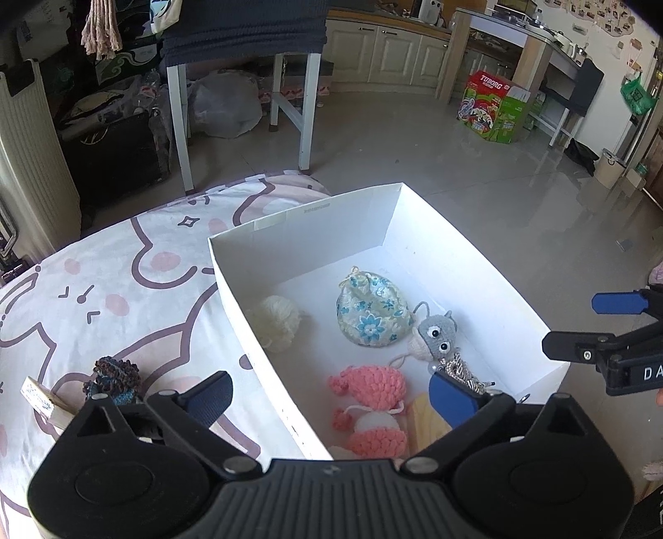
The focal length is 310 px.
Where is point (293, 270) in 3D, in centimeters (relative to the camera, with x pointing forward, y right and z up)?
(40.0, -4.9, 4.1)

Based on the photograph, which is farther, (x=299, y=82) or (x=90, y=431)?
(x=299, y=82)

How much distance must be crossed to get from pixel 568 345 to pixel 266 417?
279 millimetres

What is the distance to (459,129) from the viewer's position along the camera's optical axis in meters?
1.35

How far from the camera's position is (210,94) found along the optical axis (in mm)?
844

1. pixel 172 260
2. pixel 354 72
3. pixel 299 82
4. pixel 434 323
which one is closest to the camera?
pixel 434 323

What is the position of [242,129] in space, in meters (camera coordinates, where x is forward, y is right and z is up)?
(0.979, -0.324, 0.634)

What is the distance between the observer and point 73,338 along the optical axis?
0.31m

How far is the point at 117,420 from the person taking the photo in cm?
6.8

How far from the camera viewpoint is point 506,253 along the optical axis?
31.10 inches

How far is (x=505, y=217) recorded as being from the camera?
0.91 meters

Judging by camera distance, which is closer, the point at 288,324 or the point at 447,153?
the point at 288,324

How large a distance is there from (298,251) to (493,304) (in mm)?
246

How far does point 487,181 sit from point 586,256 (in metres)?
0.51

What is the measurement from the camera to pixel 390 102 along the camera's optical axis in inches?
56.59

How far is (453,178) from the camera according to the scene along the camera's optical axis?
991mm

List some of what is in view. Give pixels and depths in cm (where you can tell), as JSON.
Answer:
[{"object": "small wooden clip", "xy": [46, 402]}, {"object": "bedsheet", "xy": [124, 265], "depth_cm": 39.0}, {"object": "white box", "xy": [232, 265], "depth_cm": 32.6}]

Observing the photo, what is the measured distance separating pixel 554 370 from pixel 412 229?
10.26 inches
